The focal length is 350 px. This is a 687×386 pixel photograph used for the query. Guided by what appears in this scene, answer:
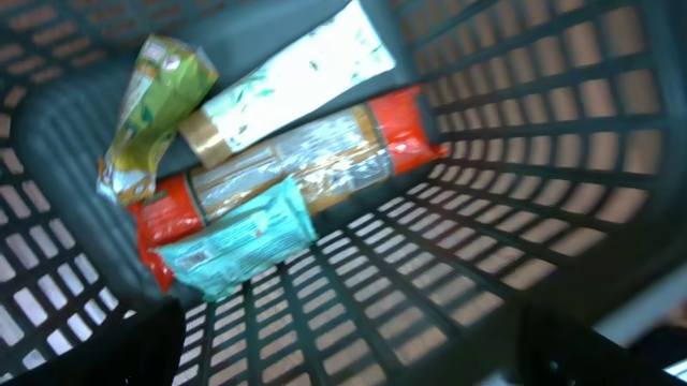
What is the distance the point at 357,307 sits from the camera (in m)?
0.230

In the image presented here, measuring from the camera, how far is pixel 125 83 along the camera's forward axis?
30.7cm

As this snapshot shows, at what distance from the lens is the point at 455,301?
0.198 metres

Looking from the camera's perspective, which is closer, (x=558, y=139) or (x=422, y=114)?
(x=558, y=139)

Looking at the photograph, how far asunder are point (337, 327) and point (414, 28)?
27.6 cm

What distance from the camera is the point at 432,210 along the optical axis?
0.307 m

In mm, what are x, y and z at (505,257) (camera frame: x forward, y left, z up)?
(214, -99, -39)

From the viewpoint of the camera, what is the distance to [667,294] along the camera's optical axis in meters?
0.156

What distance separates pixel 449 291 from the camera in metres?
0.208

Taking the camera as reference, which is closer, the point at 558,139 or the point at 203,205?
the point at 558,139

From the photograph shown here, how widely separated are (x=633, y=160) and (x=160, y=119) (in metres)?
0.327

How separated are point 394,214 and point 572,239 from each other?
0.516ft

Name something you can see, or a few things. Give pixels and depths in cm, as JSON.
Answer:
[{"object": "pasta pack", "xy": [301, 161], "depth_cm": 32.5}, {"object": "basket", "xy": [558, 128], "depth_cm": 24.5}, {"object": "green pouch", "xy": [150, 113], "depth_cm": 26.8}, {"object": "teal packet", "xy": [237, 241], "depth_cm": 30.1}, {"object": "white box", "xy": [295, 64], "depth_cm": 31.5}]

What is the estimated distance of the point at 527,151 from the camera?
27.2 cm

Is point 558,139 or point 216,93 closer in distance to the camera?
point 558,139

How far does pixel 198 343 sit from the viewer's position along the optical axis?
269 millimetres

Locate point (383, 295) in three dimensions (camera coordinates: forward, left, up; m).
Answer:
(0.231, -0.026, -0.067)

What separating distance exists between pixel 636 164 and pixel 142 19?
13.87 inches
